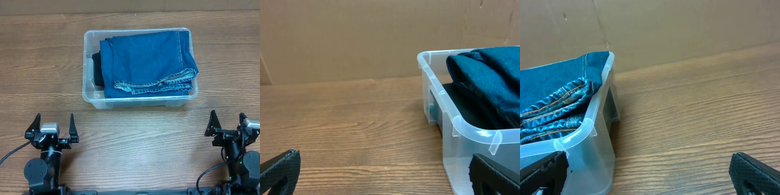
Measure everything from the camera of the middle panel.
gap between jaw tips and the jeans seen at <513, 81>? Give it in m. 0.232 meters
